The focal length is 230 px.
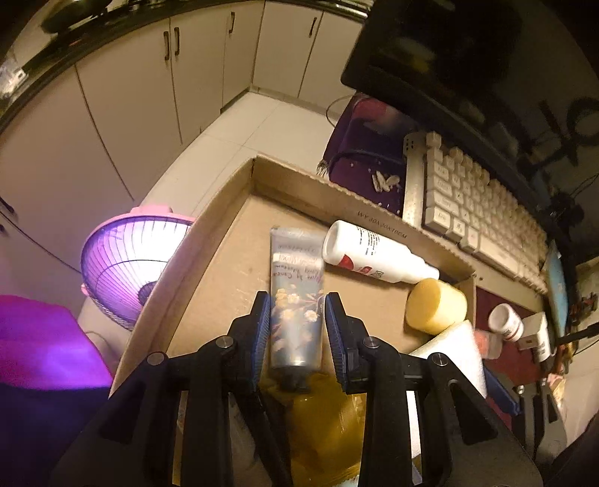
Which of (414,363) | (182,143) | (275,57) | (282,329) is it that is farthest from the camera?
(275,57)

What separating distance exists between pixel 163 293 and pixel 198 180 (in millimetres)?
1038

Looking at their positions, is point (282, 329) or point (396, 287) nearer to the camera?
point (282, 329)

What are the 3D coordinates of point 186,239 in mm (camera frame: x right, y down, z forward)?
(-56, -3, 106)

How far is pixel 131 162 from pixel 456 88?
3.175 ft

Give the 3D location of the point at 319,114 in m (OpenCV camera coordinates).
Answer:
(0.150, -0.893, 1.397)

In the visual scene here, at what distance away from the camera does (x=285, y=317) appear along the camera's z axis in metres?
0.12

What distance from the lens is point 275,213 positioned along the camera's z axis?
167 millimetres

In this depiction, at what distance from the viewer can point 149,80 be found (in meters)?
0.52

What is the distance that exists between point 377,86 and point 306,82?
53.30 inches

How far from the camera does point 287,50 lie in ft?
3.37

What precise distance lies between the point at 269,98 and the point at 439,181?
1.56 metres

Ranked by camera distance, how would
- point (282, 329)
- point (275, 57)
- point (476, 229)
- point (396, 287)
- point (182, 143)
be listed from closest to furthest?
point (282, 329)
point (396, 287)
point (476, 229)
point (182, 143)
point (275, 57)

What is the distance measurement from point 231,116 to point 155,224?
1.22m

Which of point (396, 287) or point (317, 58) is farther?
point (317, 58)

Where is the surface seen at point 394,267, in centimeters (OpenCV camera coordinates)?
(6.6, 1.5, 14.5)

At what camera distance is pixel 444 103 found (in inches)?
6.64

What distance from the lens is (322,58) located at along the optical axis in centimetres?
103.1

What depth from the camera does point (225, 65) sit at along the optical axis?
89.6cm

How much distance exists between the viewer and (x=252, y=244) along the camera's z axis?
153 millimetres

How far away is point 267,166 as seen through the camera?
14.2 centimetres

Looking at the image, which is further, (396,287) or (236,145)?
(236,145)

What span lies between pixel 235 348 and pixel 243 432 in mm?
57
